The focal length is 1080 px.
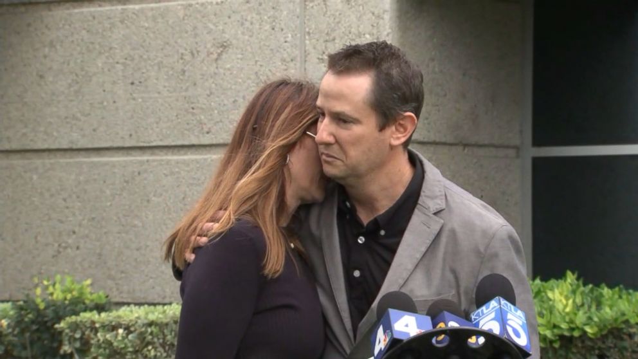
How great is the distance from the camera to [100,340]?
18.8 feet

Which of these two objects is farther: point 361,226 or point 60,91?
point 60,91

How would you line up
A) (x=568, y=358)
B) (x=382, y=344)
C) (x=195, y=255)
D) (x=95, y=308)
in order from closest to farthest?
(x=382, y=344) → (x=195, y=255) → (x=568, y=358) → (x=95, y=308)

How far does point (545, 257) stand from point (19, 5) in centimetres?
372

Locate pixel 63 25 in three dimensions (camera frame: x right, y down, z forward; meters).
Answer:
(-1.61, -0.97, 6.85)

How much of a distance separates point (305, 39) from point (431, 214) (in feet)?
9.36

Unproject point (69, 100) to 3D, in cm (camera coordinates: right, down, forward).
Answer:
(-157, -50, 682)

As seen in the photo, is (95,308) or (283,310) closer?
(283,310)

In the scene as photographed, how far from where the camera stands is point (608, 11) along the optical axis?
259 inches

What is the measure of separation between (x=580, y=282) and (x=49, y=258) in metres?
3.34

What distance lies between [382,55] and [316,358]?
99cm

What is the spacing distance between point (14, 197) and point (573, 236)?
3543mm

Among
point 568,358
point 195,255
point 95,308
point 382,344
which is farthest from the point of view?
point 95,308

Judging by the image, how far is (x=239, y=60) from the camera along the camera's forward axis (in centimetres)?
632

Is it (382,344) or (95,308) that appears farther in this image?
(95,308)

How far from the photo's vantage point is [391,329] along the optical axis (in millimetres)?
2562

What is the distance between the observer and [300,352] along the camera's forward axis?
135 inches

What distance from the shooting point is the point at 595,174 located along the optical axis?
6.65 meters

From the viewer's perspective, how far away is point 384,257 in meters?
3.52

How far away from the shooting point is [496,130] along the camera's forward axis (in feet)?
21.5

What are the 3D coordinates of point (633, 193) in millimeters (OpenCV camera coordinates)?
(1882, 83, 6496)

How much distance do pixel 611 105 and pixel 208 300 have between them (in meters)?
4.00

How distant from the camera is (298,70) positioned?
6.12 m
